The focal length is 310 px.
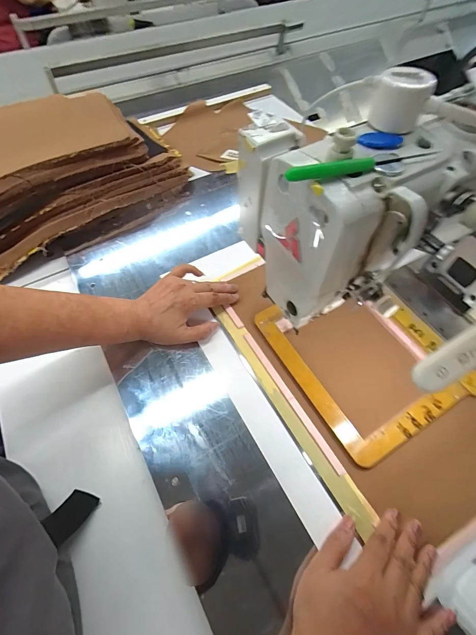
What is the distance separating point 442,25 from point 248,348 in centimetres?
158.9

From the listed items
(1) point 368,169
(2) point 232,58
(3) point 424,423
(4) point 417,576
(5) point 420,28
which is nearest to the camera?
(1) point 368,169

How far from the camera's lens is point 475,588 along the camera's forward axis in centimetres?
29.8

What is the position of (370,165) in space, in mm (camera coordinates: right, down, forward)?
(96, -110, 224)

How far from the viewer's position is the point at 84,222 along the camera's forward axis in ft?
1.788

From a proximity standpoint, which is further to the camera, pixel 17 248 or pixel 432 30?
pixel 432 30

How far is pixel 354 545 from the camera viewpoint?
313 millimetres

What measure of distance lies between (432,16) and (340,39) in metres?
0.373

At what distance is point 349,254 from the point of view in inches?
9.85

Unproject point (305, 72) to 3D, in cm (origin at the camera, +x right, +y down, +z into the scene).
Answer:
(24.3, -88.8, 112.2)

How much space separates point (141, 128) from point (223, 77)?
56.0 centimetres

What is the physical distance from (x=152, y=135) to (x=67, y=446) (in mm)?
622

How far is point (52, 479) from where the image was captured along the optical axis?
363 mm

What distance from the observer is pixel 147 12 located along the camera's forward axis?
120.7 cm

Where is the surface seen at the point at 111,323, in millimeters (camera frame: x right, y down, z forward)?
(-158, 8, 388)

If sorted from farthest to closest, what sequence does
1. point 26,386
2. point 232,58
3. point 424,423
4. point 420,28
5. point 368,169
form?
1. point 420,28
2. point 232,58
3. point 26,386
4. point 424,423
5. point 368,169

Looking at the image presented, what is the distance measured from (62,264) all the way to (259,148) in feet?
1.415

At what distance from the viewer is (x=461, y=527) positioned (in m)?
0.327

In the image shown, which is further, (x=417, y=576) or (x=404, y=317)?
(x=404, y=317)

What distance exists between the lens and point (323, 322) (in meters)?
0.449

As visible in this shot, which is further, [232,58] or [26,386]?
[232,58]

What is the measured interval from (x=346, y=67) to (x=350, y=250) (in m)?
1.275

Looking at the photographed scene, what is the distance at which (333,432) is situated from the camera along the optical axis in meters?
0.373
